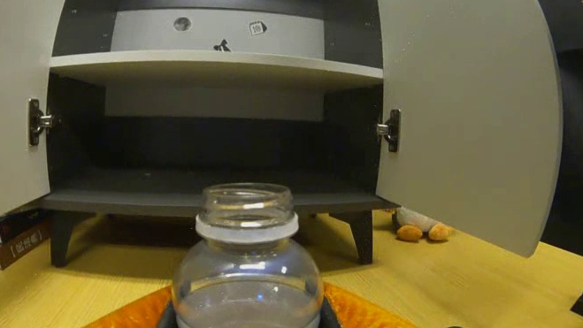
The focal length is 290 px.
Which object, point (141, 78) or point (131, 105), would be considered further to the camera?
point (131, 105)

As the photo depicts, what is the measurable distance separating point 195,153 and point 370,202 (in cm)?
35.8

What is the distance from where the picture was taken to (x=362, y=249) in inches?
16.19

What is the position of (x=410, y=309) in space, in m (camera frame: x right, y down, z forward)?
(0.158, 0.207, 0.292)

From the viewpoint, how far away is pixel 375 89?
392 mm

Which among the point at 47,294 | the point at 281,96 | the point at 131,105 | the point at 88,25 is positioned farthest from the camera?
the point at 281,96

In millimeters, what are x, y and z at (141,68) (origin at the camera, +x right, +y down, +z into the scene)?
(-189, -141, 306)

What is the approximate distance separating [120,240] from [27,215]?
18.3 centimetres

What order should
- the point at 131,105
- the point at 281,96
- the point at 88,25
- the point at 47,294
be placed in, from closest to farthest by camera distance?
the point at 47,294
the point at 88,25
the point at 131,105
the point at 281,96

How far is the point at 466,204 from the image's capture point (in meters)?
0.239

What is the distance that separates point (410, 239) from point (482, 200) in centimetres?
31.8

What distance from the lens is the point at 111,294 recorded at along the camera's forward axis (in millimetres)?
268

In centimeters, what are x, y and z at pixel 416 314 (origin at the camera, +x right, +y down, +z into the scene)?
(16.4, 20.9, 28.2)

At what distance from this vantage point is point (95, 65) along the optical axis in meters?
0.259

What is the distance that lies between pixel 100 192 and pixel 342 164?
1.267 feet

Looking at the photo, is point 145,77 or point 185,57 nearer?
point 185,57

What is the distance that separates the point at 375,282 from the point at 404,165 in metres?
0.192

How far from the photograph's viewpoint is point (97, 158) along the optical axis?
0.457 metres

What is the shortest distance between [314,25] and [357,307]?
643mm

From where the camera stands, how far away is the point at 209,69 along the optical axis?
33.7cm

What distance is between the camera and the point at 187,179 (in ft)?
1.404

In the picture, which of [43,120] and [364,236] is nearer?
[43,120]

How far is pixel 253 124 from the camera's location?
22.23 inches
